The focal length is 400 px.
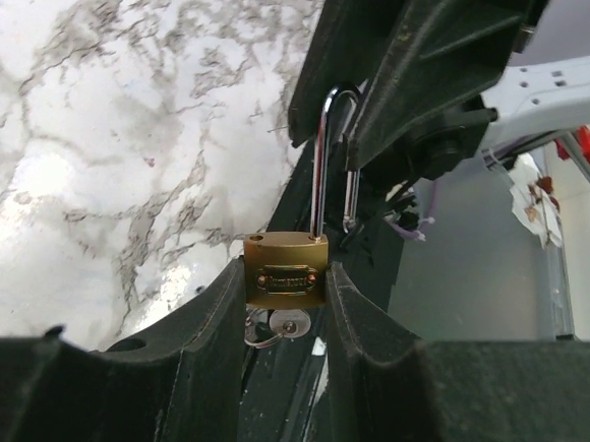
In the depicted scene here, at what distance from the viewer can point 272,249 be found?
13.8 centimetres

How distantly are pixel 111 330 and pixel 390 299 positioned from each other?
271 millimetres

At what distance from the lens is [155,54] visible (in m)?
0.337

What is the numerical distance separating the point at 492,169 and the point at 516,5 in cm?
64.5

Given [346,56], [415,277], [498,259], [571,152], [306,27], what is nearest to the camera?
[346,56]

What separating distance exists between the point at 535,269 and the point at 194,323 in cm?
74.9

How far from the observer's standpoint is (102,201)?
0.883ft

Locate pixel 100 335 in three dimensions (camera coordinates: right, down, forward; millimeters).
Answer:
(-118, 69, 242)

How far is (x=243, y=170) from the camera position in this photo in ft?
1.165

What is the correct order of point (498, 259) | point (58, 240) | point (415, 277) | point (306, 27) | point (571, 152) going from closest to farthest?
1. point (58, 240)
2. point (415, 277)
3. point (306, 27)
4. point (498, 259)
5. point (571, 152)

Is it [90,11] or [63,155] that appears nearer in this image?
[63,155]

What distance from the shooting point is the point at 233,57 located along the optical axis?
0.395 metres

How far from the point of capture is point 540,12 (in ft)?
0.474

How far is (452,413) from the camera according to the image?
0.030 metres

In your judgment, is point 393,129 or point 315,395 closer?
point 315,395

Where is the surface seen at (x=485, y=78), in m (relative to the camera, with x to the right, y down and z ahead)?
(0.072, -0.054, 0.148)

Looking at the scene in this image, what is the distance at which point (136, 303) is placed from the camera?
0.261 m

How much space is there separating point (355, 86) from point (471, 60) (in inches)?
1.96

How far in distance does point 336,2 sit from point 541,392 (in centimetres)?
11.8

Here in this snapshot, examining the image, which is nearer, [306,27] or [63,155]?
[63,155]

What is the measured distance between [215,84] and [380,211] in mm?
221

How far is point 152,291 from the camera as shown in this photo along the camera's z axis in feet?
0.885

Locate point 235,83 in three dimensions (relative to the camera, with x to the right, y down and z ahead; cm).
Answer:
(-5.7, -13.2, 38.5)
